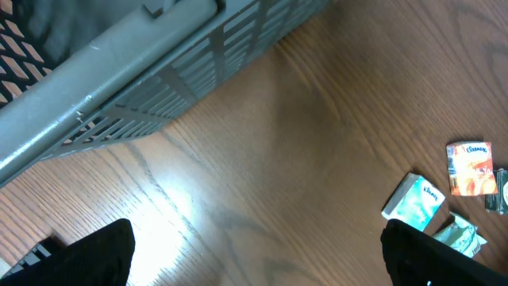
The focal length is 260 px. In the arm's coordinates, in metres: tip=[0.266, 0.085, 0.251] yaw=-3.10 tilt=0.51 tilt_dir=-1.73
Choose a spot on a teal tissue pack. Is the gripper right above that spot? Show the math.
Teal tissue pack: pixel (415, 202)
Spot straight below the gripper: (233, 176)
Offset right in the picture ≈ 0.243 m
Offset up in the picture ≈ -0.032 m
Picture right, in the arm's axes = (cos(yaw), sin(yaw)) = (cos(-3.10), sin(-3.10)) = (-0.999, -0.042)
Picture up, in the arm's axes = (-sin(yaw), cos(yaw)) = (0.042, -0.999)
Move = offset right × picture right + offset up × picture up = 0.243 × (-0.999, -0.042) + (-0.032) × (0.042, -0.999) = (-0.244, 0.022) m
Target = tip + move = (0.266, 0.085) + (-0.244, 0.022) = (0.022, 0.107) m
Distance to move = √((-0.244)² + 0.022²) = 0.245 m
Lined up (within 0.02 m)? 0.245 ≥ 0.02, so no
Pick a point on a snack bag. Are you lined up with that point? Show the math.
Snack bag: pixel (470, 154)
Spot straight below the gripper: (233, 176)
Offset right in the picture ≈ 0.326 m
Offset up in the picture ≈ 0.032 m
Picture right, in the arm's axes = (cos(yaw), sin(yaw)) = (cos(-3.10), sin(-3.10)) = (-0.999, -0.042)
Picture up, in the arm's axes = (-sin(yaw), cos(yaw)) = (0.042, -0.999)
Move = offset right × picture right + offset up × picture up = 0.326 × (-0.999, -0.042) + 0.032 × (0.042, -0.999) = (-0.324, -0.046) m
Target = tip + move = (0.266, 0.085) + (-0.324, -0.046) = (-0.058, 0.039) m
Distance to move = √((-0.324)² + (-0.046)²) = 0.327 m
Lined up (within 0.02 m)? 0.327 ≥ 0.02, so no
